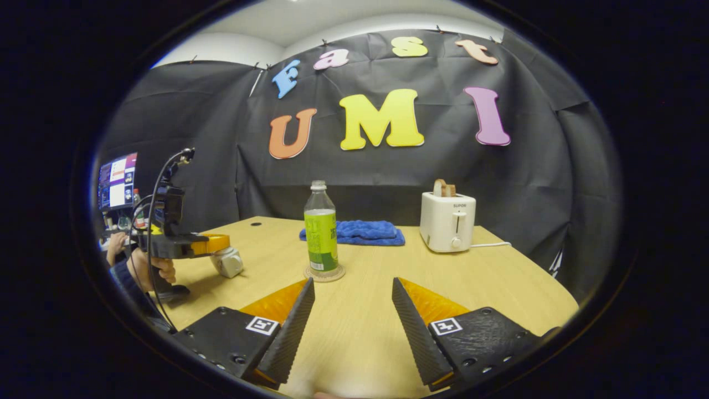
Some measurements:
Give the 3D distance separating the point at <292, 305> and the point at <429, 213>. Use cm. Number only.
46.4
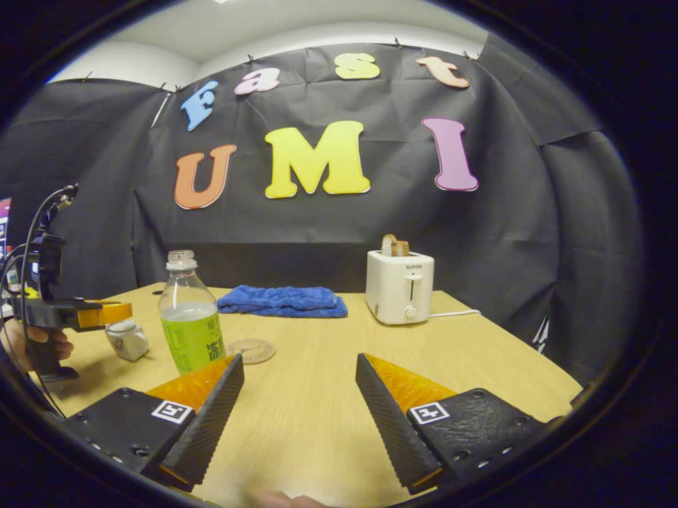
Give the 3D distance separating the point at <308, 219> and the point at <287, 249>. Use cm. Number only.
13.2
